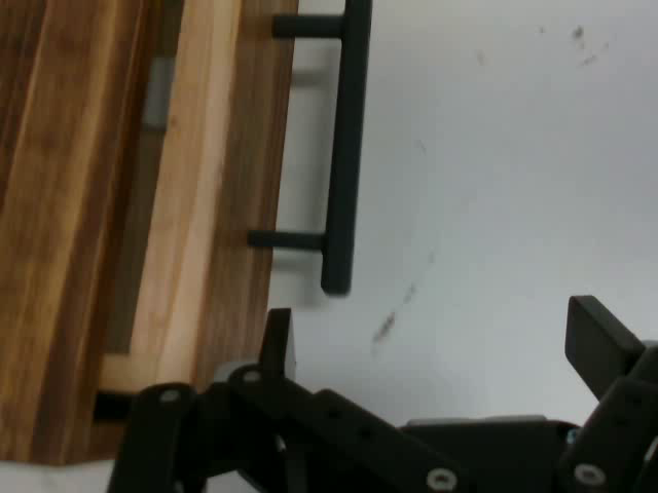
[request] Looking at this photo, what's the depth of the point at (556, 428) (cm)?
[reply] 11.4
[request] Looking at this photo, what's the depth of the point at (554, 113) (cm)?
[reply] 37.7
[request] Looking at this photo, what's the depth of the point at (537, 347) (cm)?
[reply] 34.3
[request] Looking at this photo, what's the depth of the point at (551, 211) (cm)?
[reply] 36.2
